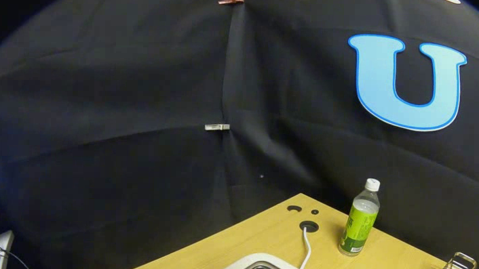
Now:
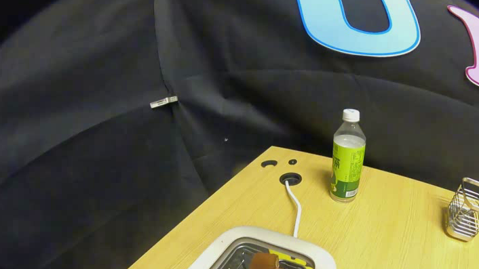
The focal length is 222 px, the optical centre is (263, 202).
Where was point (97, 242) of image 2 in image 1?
[118, 234]
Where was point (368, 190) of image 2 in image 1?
[372, 250]
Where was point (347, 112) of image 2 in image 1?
[369, 182]
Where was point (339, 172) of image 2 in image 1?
[350, 230]
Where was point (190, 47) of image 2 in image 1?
[255, 83]
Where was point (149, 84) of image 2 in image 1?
[209, 106]
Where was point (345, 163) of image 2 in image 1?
[357, 224]
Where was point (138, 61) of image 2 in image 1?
[205, 83]
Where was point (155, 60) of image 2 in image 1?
[220, 86]
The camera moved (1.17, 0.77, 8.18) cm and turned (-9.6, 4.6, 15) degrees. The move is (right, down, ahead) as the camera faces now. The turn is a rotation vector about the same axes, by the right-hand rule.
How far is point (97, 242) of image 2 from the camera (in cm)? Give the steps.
In image 1: (118, 234)
Lens distortion: too large to triangulate
Depth by eye: about 60.5 cm
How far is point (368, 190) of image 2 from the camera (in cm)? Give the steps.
In image 1: (372, 250)
Lens distortion: too large to triangulate
Depth by eye: about 47.5 cm
